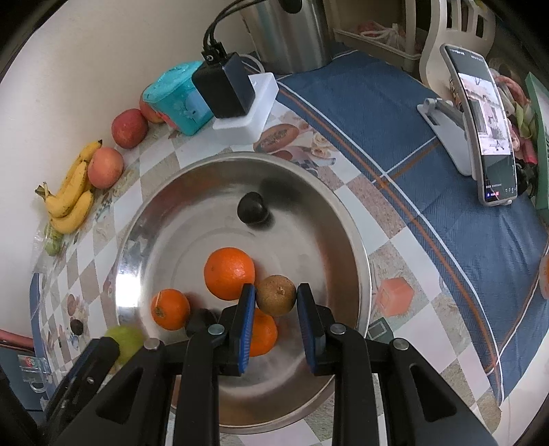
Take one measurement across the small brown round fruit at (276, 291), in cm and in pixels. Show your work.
Real size ≈ 2.5 cm
Edge pixels: (276, 274), (276, 316)
Apparent size = 316 - 274 = 42 px
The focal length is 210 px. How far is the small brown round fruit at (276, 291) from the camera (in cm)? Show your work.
Depth = focal length · real size / apparent size = 210 · 2.5 / 42 = 12.5 cm
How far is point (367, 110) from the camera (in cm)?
19.3
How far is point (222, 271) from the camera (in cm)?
13.9
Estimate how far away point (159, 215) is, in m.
0.194
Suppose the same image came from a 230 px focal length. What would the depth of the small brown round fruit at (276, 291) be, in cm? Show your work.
Depth = focal length · real size / apparent size = 230 · 2.5 / 42 = 13.7 cm
